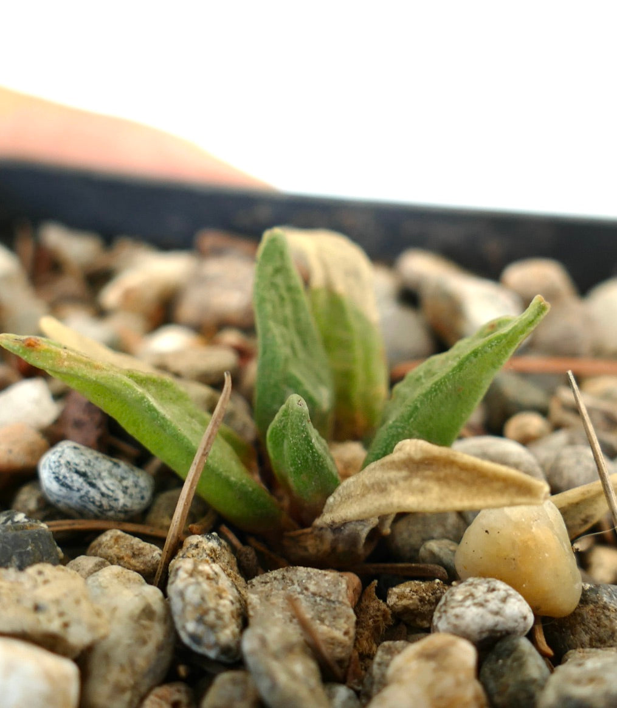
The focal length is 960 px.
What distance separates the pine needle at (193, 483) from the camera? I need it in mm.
84 mm

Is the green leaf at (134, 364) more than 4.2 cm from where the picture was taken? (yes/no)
yes

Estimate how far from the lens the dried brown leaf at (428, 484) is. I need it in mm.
75 mm

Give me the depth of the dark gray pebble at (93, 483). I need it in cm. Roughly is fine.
9 cm

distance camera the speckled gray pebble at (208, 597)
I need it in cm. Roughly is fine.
7 cm

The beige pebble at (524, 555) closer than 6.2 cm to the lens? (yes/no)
no

